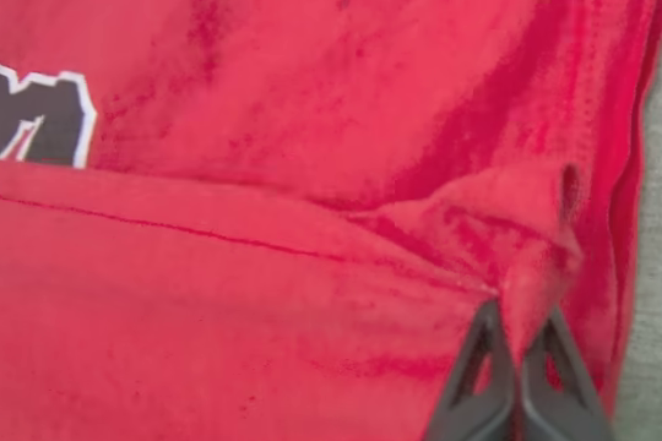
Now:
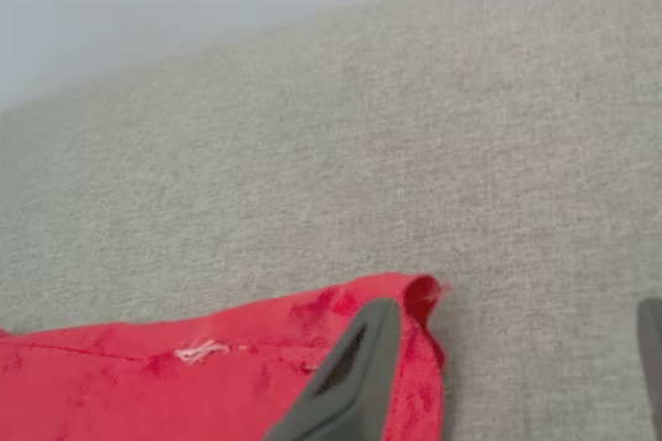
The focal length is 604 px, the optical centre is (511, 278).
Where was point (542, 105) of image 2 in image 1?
out of view
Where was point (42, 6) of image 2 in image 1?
out of view
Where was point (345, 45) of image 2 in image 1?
out of view
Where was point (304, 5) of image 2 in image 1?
out of view
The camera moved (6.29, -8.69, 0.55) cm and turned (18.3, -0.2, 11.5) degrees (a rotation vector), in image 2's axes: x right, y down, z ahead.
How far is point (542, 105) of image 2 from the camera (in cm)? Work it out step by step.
In image 1: out of view, so can't triangulate
Estimated depth ~ 21.8 cm
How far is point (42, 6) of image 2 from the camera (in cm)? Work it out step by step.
In image 1: out of view, so can't triangulate
Estimated depth ~ 50.4 cm
